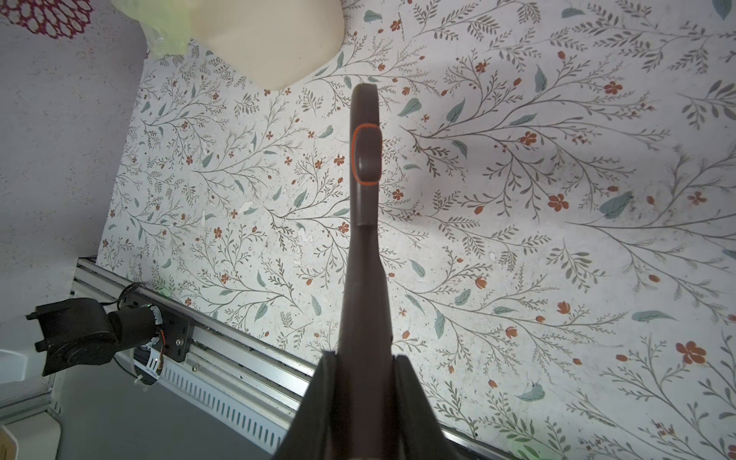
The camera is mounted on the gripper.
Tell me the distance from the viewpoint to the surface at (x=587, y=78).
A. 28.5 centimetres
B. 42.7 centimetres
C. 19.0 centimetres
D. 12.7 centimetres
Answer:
A
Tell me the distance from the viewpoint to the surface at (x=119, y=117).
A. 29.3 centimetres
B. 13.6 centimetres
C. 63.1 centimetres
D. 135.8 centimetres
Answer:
C
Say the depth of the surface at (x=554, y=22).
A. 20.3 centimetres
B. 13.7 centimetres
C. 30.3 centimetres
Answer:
C
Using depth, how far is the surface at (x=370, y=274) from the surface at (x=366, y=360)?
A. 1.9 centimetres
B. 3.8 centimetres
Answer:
B
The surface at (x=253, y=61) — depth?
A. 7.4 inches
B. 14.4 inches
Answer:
B
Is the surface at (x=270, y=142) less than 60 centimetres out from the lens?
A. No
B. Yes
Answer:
B
